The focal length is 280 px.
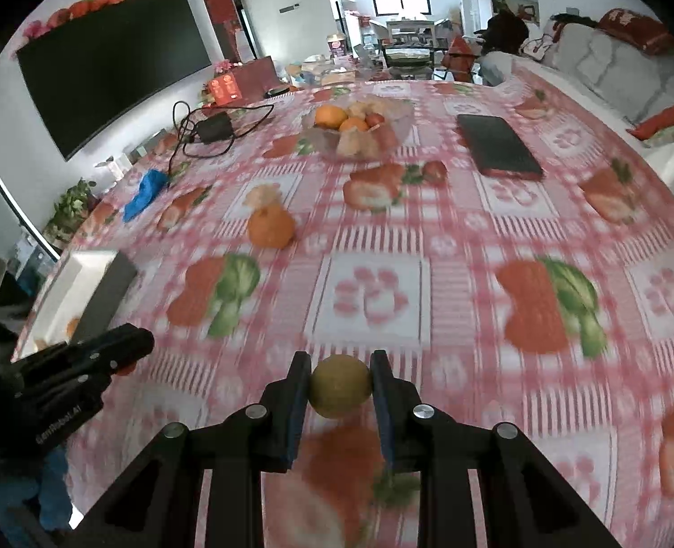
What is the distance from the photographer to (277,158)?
13.00 inches

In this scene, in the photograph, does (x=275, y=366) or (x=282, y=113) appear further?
(x=282, y=113)

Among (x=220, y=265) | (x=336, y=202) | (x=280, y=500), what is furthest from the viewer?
(x=336, y=202)

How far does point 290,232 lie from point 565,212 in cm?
24.6

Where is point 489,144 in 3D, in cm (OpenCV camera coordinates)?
(17.1, -14.9, 25.4)

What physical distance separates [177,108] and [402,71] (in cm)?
227.8

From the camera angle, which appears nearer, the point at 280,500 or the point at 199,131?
the point at 280,500

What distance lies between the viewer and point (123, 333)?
0.140m

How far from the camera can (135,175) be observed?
1.425 feet

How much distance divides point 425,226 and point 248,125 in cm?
44.9

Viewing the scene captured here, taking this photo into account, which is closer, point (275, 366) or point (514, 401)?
point (514, 401)

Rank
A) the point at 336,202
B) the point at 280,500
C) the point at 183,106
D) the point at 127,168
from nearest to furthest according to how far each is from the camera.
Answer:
the point at 280,500
the point at 336,202
the point at 127,168
the point at 183,106

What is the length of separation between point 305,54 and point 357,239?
15.852 ft

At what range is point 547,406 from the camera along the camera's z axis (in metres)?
0.105

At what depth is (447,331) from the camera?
0.148 meters

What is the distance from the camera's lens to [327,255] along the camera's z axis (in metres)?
0.203

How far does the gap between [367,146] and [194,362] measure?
24.5cm

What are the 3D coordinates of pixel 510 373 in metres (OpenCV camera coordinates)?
(0.096, 0.054, 0.124)

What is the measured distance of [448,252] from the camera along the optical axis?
0.184 metres

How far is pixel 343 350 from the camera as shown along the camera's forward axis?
6.05 inches

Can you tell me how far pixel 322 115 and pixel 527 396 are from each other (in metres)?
0.324

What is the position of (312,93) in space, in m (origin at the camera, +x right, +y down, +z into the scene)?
(-0.054, -0.404, 0.521)

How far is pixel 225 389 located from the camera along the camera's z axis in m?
0.151
